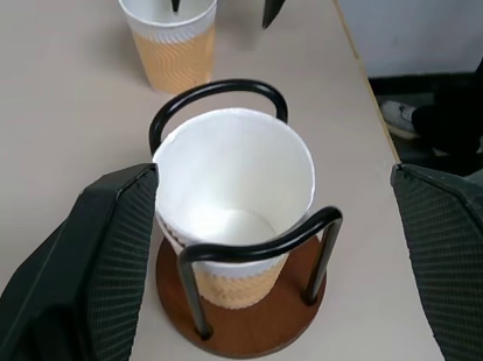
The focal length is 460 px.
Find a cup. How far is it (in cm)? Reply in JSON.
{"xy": [174, 42], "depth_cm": 31.6}
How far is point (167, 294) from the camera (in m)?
0.267
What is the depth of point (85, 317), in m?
0.062
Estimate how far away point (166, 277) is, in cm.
27.3
